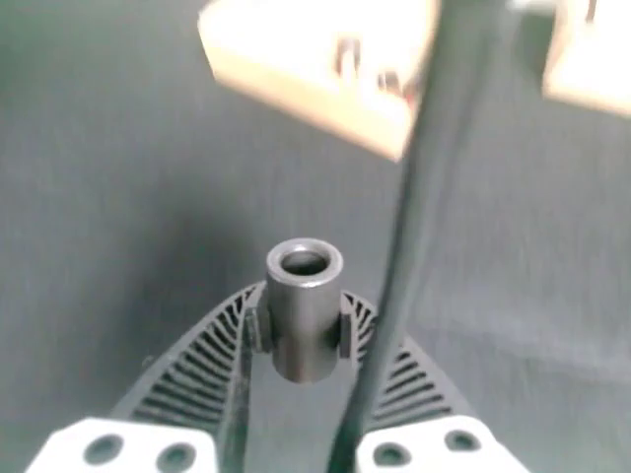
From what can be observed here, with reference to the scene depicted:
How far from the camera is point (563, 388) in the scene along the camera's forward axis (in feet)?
0.78

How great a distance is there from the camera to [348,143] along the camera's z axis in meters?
0.32

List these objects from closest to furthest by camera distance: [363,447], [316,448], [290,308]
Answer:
[363,447] < [290,308] < [316,448]

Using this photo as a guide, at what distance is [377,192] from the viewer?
11.92 inches

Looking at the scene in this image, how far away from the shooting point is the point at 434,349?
9.86 inches

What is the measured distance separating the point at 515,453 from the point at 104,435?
216 mm

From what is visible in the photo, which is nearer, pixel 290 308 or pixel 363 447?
pixel 363 447

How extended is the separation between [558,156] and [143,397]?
1.023 feet

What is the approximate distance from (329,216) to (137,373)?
14.8 centimetres

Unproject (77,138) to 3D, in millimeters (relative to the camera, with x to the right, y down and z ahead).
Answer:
(-176, -69, 339)

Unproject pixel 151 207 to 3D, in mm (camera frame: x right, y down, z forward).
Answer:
(-109, -15, 306)

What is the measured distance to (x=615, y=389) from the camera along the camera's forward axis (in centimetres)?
23.7

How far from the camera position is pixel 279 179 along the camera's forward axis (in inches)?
12.28

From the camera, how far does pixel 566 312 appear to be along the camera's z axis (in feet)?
0.85

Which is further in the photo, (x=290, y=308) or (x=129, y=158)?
(x=129, y=158)

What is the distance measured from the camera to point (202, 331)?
105 mm

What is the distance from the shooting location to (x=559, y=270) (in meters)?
0.27

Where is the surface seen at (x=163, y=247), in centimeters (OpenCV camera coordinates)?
(-9.6, 1.2, 28.9)

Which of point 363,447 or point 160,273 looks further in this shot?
point 160,273

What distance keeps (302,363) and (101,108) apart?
0.31m

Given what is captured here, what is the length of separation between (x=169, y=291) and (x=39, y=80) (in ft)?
0.74

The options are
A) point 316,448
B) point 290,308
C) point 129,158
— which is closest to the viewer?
point 290,308

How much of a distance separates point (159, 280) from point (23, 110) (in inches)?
7.68
